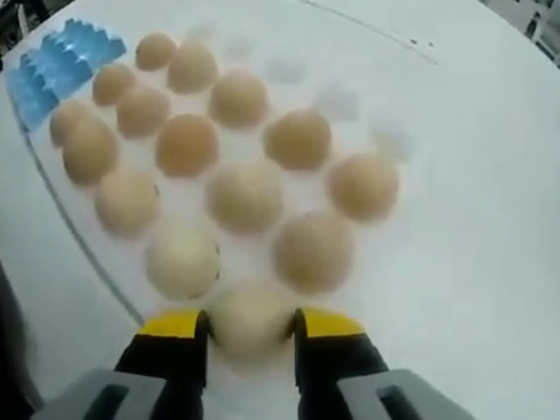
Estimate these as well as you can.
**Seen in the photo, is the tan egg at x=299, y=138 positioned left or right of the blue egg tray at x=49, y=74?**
right

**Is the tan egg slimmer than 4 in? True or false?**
true

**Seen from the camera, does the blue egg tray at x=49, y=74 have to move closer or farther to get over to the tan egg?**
closer

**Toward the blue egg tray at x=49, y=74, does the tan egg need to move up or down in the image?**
up

